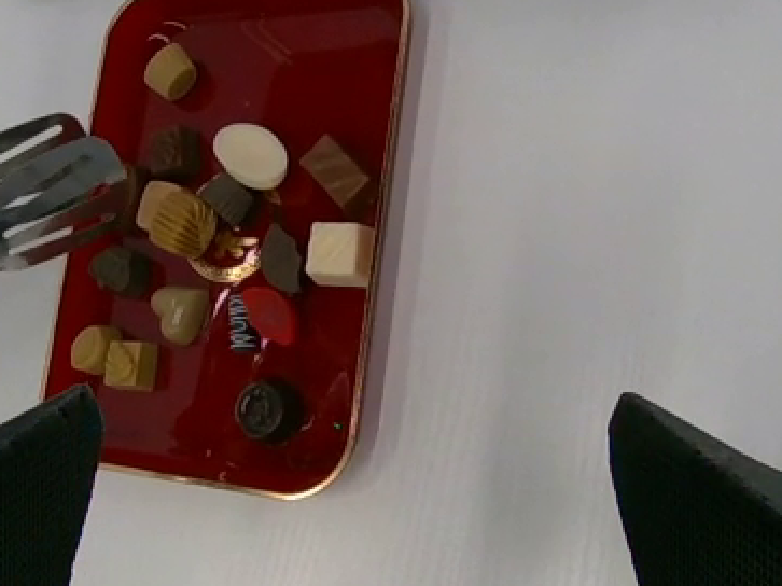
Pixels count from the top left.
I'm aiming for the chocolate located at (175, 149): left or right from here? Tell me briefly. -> Going by the photo, left.
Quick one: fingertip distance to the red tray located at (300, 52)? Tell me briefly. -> 29.5 cm away.
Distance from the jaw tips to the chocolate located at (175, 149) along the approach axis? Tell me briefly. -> 23.7 cm from the fingertips.
